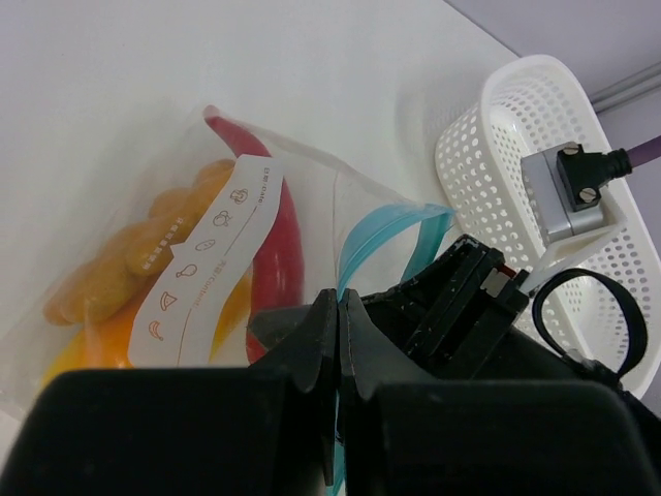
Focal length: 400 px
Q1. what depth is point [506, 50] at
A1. roughly 57.9 cm

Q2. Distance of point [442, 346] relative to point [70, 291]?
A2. roughly 20.2 cm

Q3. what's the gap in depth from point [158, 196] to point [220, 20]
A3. roughly 5.7 cm

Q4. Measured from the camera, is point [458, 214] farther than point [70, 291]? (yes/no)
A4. yes

